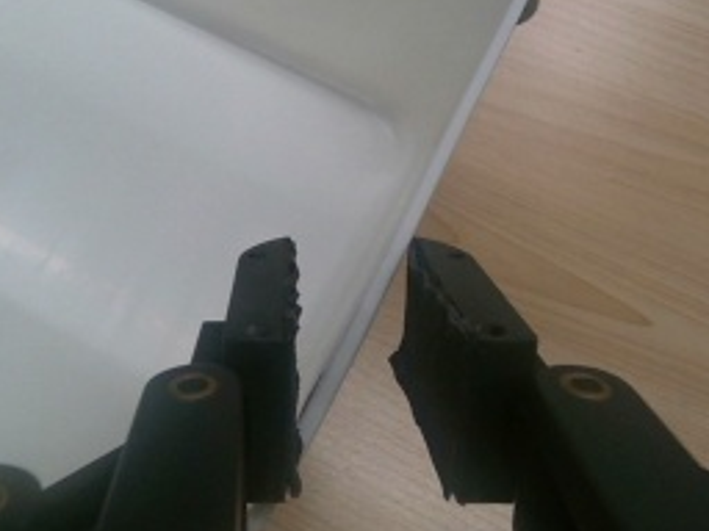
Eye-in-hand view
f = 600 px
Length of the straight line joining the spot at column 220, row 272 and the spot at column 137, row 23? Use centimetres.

11.6

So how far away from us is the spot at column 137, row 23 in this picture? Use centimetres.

23.4

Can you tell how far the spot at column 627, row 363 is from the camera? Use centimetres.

21.2

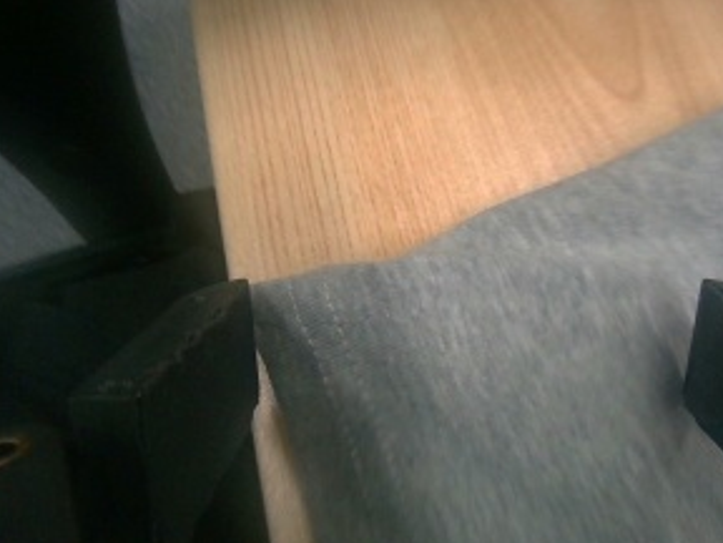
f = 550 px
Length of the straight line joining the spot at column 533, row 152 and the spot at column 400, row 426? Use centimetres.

7.4

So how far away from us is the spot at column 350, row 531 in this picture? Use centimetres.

8.6

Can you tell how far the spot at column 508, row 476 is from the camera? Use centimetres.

8.3

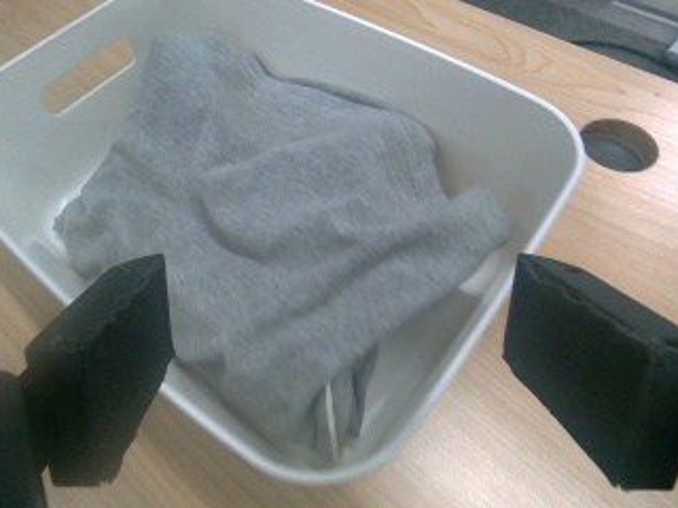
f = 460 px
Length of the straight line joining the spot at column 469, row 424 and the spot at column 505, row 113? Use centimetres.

15.6

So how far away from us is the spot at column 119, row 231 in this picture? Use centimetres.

25.3

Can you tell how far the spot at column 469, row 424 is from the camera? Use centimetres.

23.8

